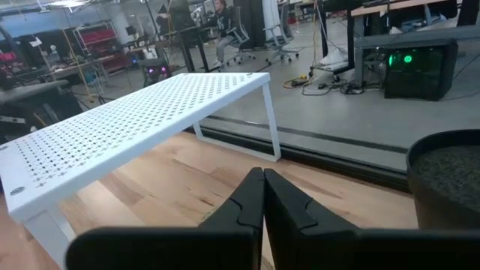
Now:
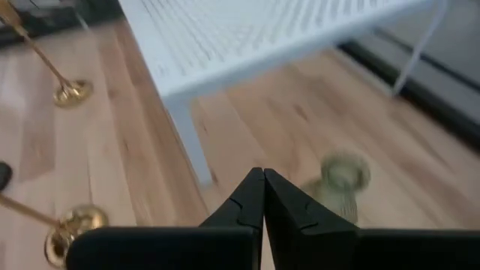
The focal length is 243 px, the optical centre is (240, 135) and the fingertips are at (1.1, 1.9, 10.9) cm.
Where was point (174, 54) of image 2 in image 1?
[34, 174]
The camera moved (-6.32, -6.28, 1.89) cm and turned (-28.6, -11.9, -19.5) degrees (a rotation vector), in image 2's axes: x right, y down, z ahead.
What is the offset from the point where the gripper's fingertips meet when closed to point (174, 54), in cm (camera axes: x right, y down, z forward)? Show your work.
Match in image 1: (34, 174)
Lens distortion: small
Corrected for the turn = (34, 174) rotated by (28.6, 11.9, 19.5) degrees = (111, -9)
Disparity in x = 111 - 174 = -63 px
Pixels from centre = 111 - 240 = -129 px
Depth = (focal length * move right - pixels from centre * move ahead) / disparity = (243 * (-6.32) - (-129) * 1.89) / (-63) = (-1535.76 - (-243.81)) / (-63) = -1291.95 / (-63) = 20.5 cm
Right of the camera = (x - centre x) * depth / focal length = (174 - 240) * 20.5 / 243 = -5.6 cm
Down from the camera = (y - centre y) * depth / focal length = (54 - 135) * 20.5 / 243 = -6.8 cm
Offset = (right, down, depth) - fingertips = (-5.6, -6.8, 20.5) - (1.1, 1.9, 10.9) = (-6.7, -8.7, 9.6) cm
Between the fingers? no
